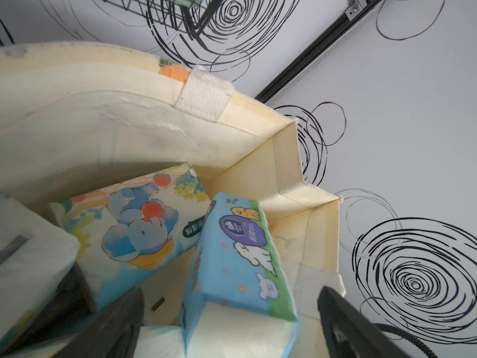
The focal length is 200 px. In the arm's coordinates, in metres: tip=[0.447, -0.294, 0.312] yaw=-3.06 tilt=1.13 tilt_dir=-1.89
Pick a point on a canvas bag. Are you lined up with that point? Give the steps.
Canvas bag: pixel (72, 117)
Where the gripper would land, going straight down: (150, 298)
Gap right in the image: about -0.087 m
Gap up in the image: about 0.082 m
Image right, in the arm's axes = (cos(yaw), sin(yaw)) = (cos(-3.06), sin(-3.06)) = (-0.997, -0.082)
Image up, in the arm's axes = (-sin(yaw), cos(yaw)) = (0.082, -0.997)
Move = gap right * image right + gap up * image up = -0.087 * (-0.997, -0.082) + 0.082 * (0.082, -0.997) = (0.093, -0.075) m
New position = tip + move = (0.447, -0.294) + (0.093, -0.075) = (0.540, -0.369) m
Distance to move = sqrt(0.093^2 + (-0.075)^2) = 0.119 m
Lined up (within 0.02 m)? 0.119 >= 0.02, so no
